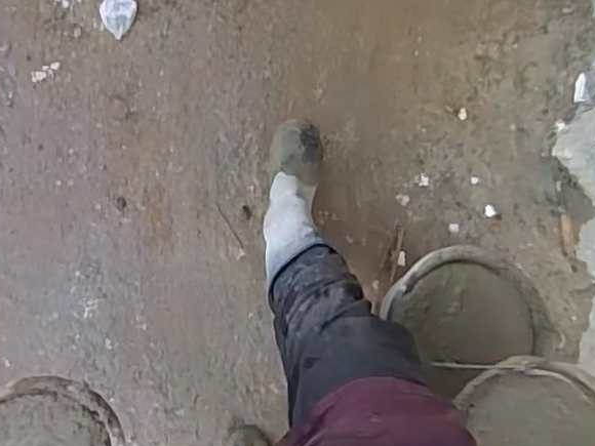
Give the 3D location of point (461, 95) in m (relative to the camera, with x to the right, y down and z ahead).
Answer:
(0.332, -0.262, 1.370)

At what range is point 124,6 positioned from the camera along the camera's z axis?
1333mm

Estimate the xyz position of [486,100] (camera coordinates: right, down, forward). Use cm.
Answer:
(38.4, -25.1, 137.1)

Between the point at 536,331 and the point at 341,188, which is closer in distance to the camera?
the point at 536,331

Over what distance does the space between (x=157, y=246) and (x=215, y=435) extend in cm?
40.4

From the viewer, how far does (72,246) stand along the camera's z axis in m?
1.32

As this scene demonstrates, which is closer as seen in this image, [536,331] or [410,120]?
[536,331]

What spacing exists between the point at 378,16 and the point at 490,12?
0.23 meters

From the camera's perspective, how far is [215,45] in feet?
4.44

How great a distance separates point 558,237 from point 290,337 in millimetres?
788

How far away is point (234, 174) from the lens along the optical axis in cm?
133.9

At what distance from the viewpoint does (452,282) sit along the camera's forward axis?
944 mm

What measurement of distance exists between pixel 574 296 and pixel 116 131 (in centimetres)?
100.1

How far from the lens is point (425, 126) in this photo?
4.479 feet

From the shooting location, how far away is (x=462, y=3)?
1386 millimetres

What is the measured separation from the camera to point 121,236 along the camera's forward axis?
132.7 cm

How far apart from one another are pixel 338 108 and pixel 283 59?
0.15m

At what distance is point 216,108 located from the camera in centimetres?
134.7

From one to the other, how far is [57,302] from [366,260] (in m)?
0.65

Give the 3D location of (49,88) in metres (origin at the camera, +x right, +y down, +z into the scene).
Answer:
(-0.535, -0.288, 1.341)
